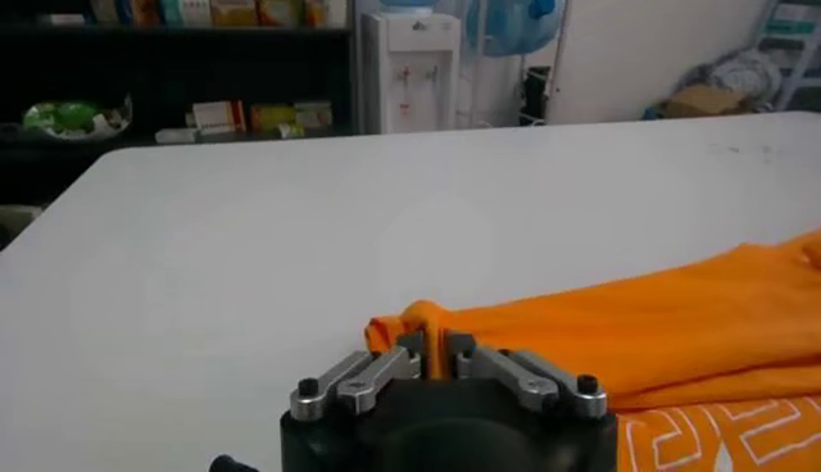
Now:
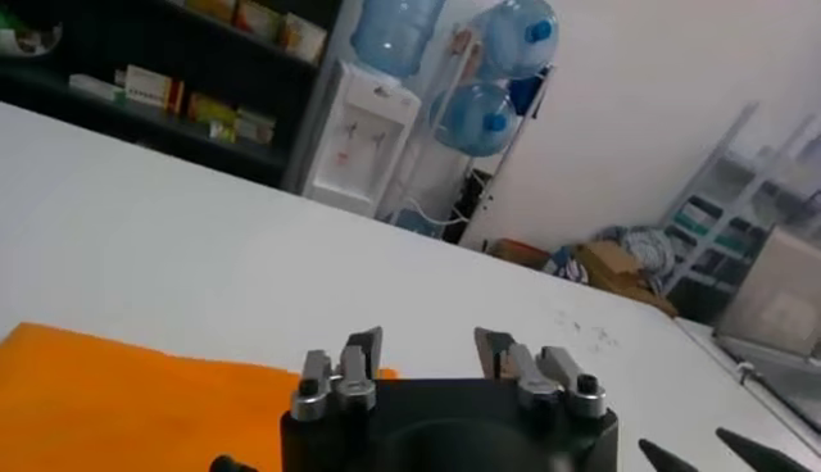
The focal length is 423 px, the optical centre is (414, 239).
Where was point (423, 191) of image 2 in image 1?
[488, 111]
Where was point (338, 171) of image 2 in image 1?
[404, 123]
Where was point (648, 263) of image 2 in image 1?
[749, 90]
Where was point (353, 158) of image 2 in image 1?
[414, 104]
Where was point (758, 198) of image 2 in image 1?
out of view
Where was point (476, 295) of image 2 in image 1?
[626, 156]
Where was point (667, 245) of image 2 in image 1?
[767, 62]
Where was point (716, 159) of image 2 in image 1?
out of view
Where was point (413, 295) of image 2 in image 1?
[575, 172]
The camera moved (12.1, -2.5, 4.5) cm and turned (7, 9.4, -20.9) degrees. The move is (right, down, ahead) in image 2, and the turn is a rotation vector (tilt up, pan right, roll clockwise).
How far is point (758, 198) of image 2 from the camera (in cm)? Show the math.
In image 1: out of view, so can't triangulate
Depth ≈ 240.8 cm
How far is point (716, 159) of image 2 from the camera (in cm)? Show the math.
In image 1: out of view, so can't triangulate
Depth ≈ 235.2 cm
